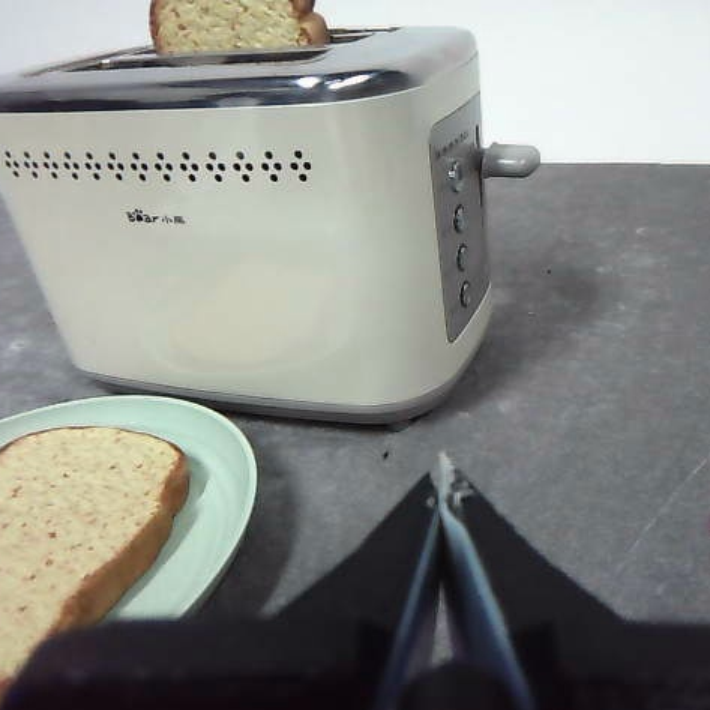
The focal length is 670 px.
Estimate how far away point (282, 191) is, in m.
0.29
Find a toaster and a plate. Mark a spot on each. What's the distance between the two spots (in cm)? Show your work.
Toaster: pixel (252, 254), depth ≈ 30.8 cm
Plate: pixel (221, 481), depth ≈ 32.3 cm
Offset in the image plane ≈ 10.8 cm
Depth offset = 32.3 − 30.8 = 1.5 cm
Straight-line distance = √(offset in the image plane² + depth offset²) = √(10.8² + 1.5²) = 10.9 cm
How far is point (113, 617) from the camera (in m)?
0.27
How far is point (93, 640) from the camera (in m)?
0.06
